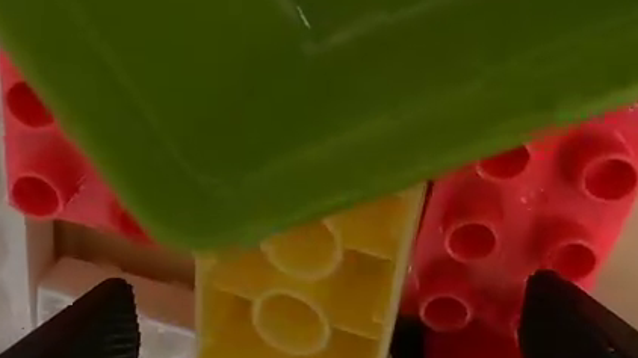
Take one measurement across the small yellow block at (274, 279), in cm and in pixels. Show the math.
True span ≈ 3.1 cm
Opposite edges: (197, 263), (396, 306)
Apparent span = √((396 - 197)² + (306 - 263)²) = 204 px
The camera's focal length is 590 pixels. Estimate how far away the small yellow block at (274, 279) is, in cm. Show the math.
Distance from the camera = focal length · true span / apparent span = 590 · 3.1 / 204 = 9.0 cm
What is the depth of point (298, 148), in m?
0.07
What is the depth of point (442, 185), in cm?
9.6
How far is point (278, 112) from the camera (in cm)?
7.0
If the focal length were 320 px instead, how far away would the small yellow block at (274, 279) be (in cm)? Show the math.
Distance from the camera = focal length · true span / apparent span = 320 · 3.1 / 204 = 4.9 cm
